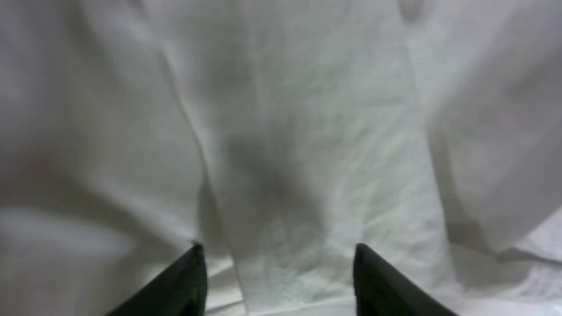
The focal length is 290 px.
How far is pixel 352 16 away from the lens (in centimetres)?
8.5

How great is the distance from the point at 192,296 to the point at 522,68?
0.514 ft

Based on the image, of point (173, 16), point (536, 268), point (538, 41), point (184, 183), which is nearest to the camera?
point (173, 16)

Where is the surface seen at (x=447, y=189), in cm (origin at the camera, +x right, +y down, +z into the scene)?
(8.3, 1.5, 14.3)

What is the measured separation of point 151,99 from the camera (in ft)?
0.26

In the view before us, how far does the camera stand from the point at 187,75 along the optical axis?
0.266 feet

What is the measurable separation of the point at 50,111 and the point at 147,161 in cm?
2.7

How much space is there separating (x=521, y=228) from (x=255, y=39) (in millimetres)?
215

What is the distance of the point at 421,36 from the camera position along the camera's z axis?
9.8cm

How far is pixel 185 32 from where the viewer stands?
0.07 metres

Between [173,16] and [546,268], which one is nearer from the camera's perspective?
[173,16]

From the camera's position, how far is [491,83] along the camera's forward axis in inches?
4.72

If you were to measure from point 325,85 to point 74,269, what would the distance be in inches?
4.17

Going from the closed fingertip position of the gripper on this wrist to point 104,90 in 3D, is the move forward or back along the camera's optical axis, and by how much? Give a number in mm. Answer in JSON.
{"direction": "back", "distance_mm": 21}

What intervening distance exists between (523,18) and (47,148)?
16.7cm

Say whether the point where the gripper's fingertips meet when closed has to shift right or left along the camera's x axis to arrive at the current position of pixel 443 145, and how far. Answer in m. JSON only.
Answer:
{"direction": "right", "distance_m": 0.073}

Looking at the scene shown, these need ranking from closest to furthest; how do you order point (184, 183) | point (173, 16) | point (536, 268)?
point (173, 16) < point (184, 183) < point (536, 268)

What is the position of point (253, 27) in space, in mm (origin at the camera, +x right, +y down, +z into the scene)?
(-8, -36, 79)

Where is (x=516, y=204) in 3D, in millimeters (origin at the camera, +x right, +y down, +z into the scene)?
(144, 28, 173)

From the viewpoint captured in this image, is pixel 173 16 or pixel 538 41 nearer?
pixel 173 16

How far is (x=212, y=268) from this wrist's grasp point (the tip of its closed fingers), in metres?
0.04

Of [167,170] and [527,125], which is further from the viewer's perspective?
[527,125]

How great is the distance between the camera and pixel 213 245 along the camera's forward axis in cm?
11.2

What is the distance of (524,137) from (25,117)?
0.666ft

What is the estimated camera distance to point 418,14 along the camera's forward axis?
0.09 m

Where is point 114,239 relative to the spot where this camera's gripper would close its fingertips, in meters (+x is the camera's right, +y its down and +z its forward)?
(-0.058, -0.006, 0.004)

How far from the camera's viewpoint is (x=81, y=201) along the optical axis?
85 mm
